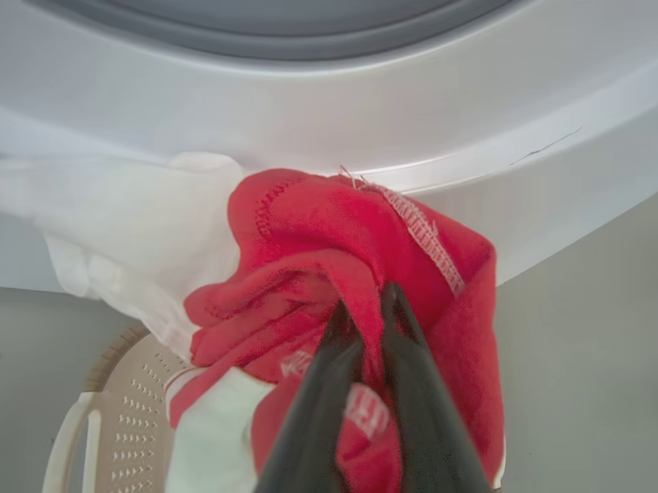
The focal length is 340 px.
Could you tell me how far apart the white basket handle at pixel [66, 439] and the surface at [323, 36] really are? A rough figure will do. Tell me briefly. 27 centimetres or so.
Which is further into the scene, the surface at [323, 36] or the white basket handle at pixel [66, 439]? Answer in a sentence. The farther one is the white basket handle at pixel [66, 439].
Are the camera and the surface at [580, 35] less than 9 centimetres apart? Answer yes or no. no
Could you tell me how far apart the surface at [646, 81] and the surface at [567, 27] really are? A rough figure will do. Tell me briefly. Around 5 centimetres, point to point.
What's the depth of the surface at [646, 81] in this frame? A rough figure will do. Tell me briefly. Depth: 13 centimetres.
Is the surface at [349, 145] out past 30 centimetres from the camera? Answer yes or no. no
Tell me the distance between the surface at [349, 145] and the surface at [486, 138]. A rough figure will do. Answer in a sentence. I get 8 centimetres.
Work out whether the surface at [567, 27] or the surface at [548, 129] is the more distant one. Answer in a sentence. The surface at [548, 129] is the farther one.
